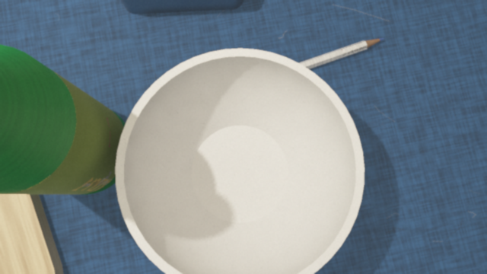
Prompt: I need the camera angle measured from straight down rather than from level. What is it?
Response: 8 deg

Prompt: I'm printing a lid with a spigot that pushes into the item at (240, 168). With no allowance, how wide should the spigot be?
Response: 13.6 cm

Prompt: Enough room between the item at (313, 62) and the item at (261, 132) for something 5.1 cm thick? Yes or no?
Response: No

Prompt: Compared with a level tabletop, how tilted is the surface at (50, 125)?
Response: 60 deg

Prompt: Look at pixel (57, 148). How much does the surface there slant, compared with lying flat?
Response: 90 deg

